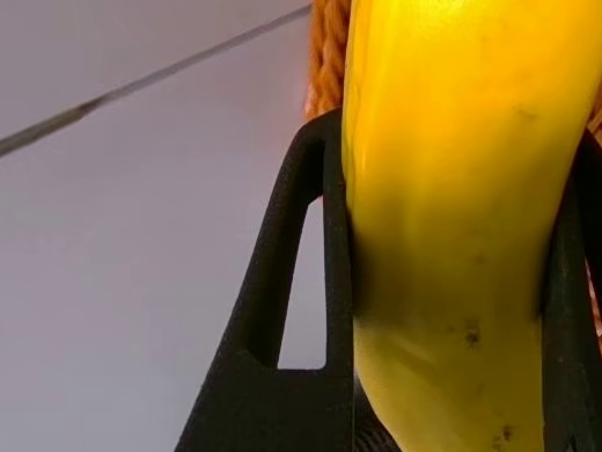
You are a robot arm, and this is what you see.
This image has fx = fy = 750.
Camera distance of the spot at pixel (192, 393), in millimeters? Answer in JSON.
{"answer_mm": 364}

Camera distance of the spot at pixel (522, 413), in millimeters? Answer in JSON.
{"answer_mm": 112}

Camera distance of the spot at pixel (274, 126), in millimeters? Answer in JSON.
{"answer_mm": 256}

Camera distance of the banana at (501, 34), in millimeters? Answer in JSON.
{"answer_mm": 78}

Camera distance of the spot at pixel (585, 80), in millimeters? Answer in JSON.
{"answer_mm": 82}

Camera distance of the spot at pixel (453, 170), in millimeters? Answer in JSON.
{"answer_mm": 89}

